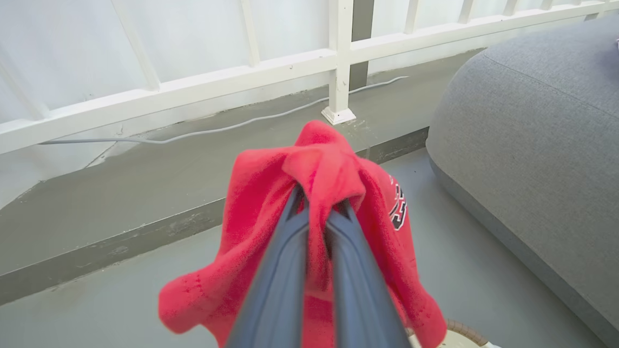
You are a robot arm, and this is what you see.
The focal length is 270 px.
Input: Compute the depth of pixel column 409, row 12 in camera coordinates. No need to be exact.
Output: 62 cm
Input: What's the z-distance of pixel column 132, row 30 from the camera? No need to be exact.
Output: 41 cm
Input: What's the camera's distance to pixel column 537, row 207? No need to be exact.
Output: 37 cm
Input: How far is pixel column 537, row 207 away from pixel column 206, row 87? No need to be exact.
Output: 58 cm
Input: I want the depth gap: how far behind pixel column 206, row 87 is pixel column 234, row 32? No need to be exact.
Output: 19 cm
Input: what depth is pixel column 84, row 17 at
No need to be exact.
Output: 55 cm
